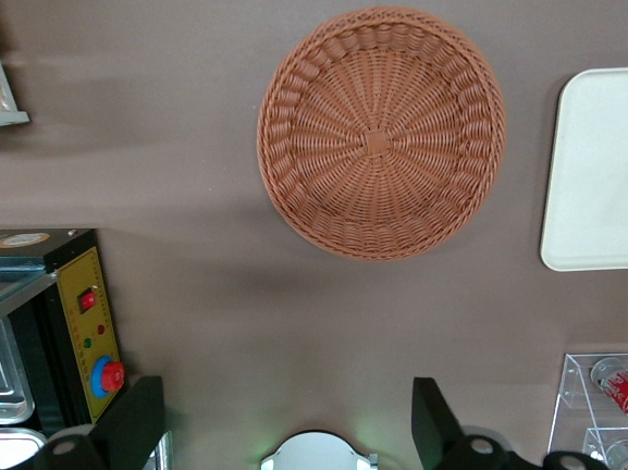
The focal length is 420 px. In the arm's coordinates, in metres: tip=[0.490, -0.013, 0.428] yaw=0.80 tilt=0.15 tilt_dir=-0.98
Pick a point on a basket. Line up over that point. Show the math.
Basket: pixel (380, 134)
Where the gripper would land: (321, 191)
Error right in the image ≈ 0.075 m
Error up in the image ≈ 0.073 m
Image right, in the arm's axes = (cos(yaw), sin(yaw)) = (cos(0.80), sin(0.80)) = (0.697, 0.717)
Image up, in the arm's axes = (-sin(yaw), cos(yaw)) = (-0.717, 0.697)
Move = error right × image right + error up × image up = 0.075 × (0.697, 0.717) + 0.073 × (-0.717, 0.697) = (0.000, 0.105) m
Goal = tip + move = (0.490, -0.013) + (0.000, 0.105) = (0.490, 0.092) m
Distance to move = √(0.000² + 0.105²) = 0.105 m
Already lined up (within 0.02 m)? 0.105 ≥ 0.02, so no
